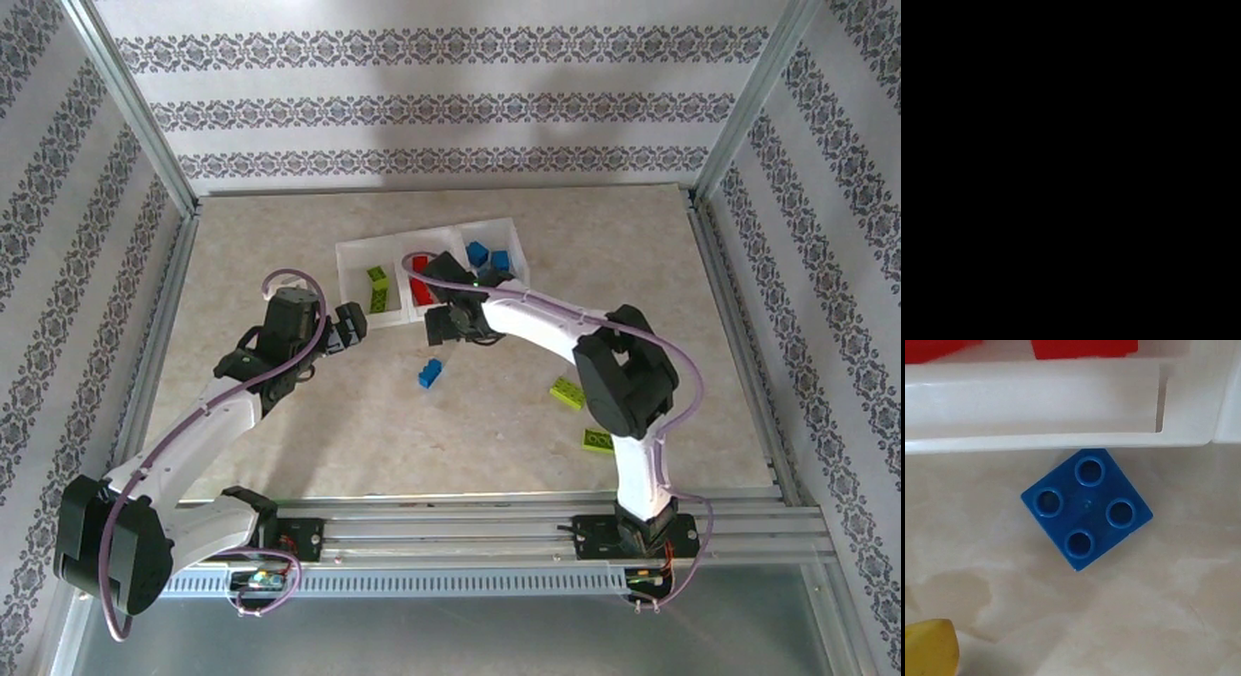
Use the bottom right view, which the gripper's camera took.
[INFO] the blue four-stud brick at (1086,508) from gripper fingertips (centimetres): 4.4
